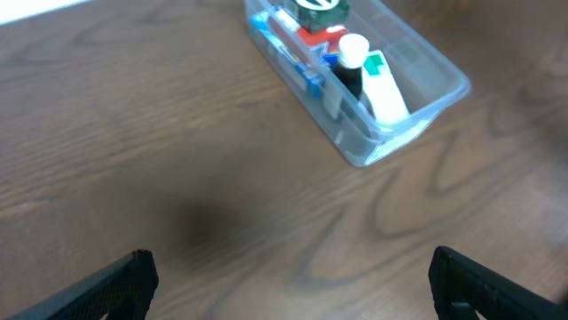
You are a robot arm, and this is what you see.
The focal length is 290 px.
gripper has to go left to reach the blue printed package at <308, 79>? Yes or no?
no
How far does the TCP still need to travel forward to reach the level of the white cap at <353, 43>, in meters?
0.245 meters
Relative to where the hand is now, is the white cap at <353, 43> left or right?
right
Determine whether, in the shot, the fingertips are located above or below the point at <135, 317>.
above
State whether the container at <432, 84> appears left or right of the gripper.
right
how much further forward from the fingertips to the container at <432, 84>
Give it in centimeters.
27.2 centimeters
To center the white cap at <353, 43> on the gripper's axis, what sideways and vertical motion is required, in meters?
0.070 meters right and 0.051 meters up
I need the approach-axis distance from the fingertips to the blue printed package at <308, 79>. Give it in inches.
12.4 inches
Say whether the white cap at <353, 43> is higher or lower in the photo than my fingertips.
higher
